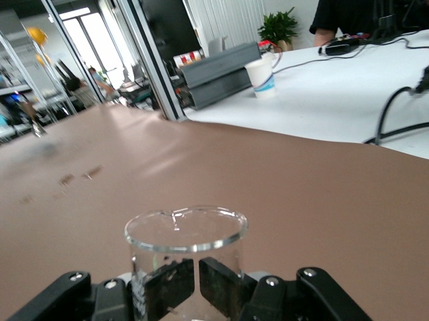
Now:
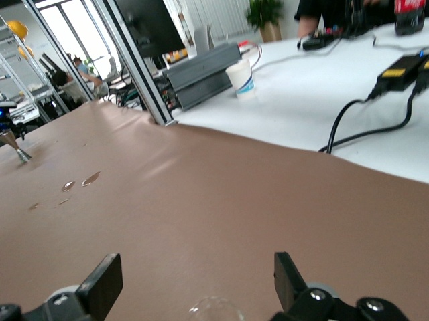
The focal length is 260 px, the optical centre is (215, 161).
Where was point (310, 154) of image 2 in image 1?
[353, 147]
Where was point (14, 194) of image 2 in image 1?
[8, 188]
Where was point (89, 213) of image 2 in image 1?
[85, 207]
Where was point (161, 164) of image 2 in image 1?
[170, 158]
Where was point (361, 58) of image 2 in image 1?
[395, 58]
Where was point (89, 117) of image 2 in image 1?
[97, 117]
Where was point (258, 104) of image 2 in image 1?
[280, 102]
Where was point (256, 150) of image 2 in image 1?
[283, 143]
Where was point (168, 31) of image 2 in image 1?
[185, 31]
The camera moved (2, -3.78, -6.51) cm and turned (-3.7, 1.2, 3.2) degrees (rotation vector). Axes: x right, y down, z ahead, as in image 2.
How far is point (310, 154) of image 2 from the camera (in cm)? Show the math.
Match in image 1: (353, 147)
Lens distortion: small
Corrected for the turn = (353, 147) rotated by (3.7, -1.2, -3.2) degrees = (346, 123)
Disparity in x = 346 - 310 = 36 px
Pixels from centre = 346 - 215 = 131 px
Depth = (focal length * move right - pixels from centre * move ahead) / disparity = (260 * 2 - 131 * (-6.51)) / 36 = (520 - (-852.81)) / 36 = 1372.81 / 36 = 38.1 cm
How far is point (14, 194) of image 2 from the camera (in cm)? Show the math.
Match in image 1: (8, 188)
Lens distortion: small
Corrected for the turn = (8, 188) rotated by (3.7, -1.2, -3.2) degrees = (2, 183)
Disparity in x = 2 - 14 = -12 px
Pixels from centre = 2 - 215 = -213 px
Depth = (focal length * move right - pixels from centre * move ahead) / disparity = (260 * 2 - (-213) * (-6.51)) / (-12) = (520 - 1386.63) / (-12) = -866.63 / (-12) = 72.2 cm
